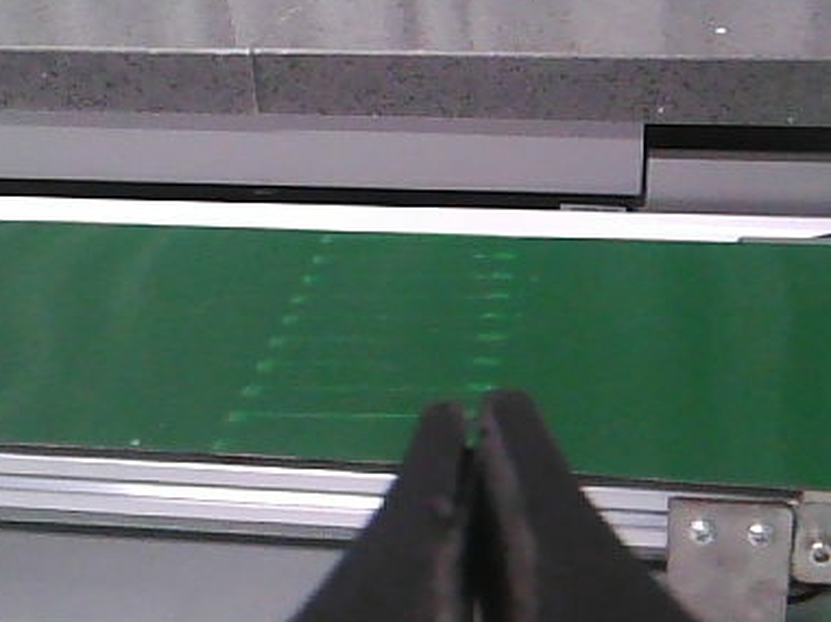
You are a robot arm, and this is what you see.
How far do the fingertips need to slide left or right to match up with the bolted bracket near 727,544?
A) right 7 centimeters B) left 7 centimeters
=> A
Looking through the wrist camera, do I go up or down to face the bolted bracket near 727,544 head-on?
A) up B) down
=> B
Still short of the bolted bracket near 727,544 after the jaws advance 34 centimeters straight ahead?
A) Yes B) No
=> B
